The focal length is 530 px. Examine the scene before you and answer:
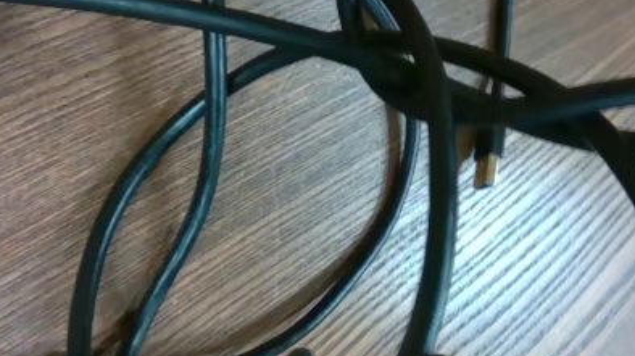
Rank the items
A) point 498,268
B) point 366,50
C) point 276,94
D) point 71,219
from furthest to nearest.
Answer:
point 498,268, point 276,94, point 71,219, point 366,50

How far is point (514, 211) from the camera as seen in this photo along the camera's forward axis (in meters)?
0.232

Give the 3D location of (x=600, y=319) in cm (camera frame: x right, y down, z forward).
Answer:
(15.9, 8.0, 27.6)

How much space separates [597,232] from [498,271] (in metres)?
0.077

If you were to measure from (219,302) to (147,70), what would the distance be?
74mm

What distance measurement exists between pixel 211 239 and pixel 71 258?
3.9cm

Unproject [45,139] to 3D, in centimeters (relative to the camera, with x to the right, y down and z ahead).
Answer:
(-7.0, -1.0, 14.5)

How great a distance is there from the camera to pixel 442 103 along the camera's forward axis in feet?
0.309

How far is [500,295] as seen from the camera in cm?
23.4

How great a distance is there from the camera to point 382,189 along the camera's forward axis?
0.197 m

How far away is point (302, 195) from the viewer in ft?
0.594

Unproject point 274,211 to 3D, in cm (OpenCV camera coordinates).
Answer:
(-1.4, 1.1, 17.7)

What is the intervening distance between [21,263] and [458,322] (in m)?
0.164

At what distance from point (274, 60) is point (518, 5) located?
0.120m

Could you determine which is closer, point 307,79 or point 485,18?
point 307,79

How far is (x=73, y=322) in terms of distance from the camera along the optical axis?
0.147 meters

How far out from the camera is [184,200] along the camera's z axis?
0.534 ft

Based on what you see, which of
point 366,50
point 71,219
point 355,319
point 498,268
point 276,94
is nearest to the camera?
point 366,50

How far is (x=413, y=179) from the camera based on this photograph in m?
0.203

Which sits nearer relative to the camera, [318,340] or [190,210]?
[190,210]

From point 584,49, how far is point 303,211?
16.7cm

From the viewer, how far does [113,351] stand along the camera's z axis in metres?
0.157
